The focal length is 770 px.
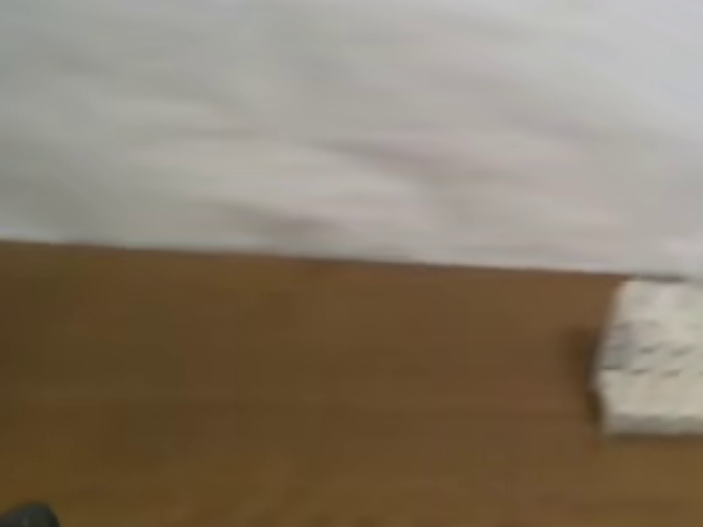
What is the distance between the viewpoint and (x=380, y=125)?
0.59m

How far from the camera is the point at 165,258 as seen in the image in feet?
2.18

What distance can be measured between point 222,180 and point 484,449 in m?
0.29

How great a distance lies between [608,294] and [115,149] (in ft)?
1.36

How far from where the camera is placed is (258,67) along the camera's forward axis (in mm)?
568

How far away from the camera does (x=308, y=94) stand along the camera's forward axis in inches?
22.80

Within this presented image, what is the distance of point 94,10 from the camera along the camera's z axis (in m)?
0.55

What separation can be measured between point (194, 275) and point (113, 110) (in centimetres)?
14.2

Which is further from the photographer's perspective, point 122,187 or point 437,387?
point 122,187

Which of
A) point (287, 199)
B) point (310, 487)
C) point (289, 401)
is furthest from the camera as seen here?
point (287, 199)

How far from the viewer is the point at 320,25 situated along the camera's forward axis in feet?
1.79

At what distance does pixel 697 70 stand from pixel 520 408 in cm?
28.5

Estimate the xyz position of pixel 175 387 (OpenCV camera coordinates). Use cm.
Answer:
(-11.9, 8.5, 54.7)

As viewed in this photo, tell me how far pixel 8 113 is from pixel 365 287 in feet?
0.98

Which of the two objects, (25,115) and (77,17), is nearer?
(77,17)

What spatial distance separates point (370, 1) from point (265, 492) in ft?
1.09

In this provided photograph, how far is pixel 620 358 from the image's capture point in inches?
19.63

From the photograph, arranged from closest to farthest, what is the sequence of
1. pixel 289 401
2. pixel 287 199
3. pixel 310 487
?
pixel 310 487, pixel 289 401, pixel 287 199

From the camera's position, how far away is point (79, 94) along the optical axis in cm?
59.0

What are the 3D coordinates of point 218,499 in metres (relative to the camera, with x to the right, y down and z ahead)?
(-0.078, 0.142, 0.473)

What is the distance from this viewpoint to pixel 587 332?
0.60 meters

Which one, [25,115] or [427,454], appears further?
[25,115]

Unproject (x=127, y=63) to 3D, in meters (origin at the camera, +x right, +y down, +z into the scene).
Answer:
(-0.158, -0.143, 0.571)
